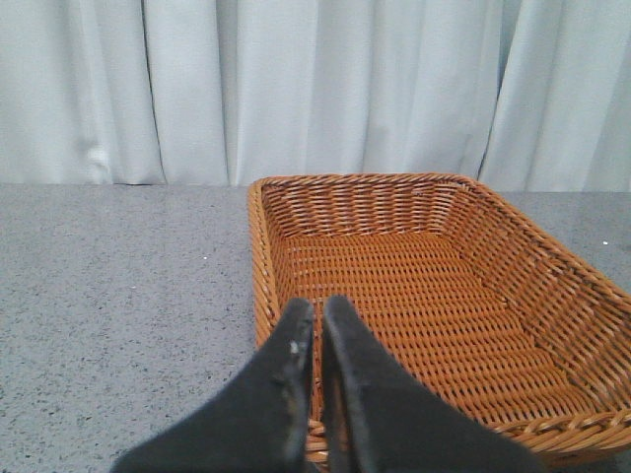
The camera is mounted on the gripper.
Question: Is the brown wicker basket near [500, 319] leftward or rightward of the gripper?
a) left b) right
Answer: b

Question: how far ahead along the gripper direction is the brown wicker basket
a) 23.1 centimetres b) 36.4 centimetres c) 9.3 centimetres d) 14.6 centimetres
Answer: a

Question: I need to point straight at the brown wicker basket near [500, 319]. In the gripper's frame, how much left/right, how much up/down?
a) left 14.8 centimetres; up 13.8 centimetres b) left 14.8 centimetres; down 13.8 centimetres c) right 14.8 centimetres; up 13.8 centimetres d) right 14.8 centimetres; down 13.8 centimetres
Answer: d

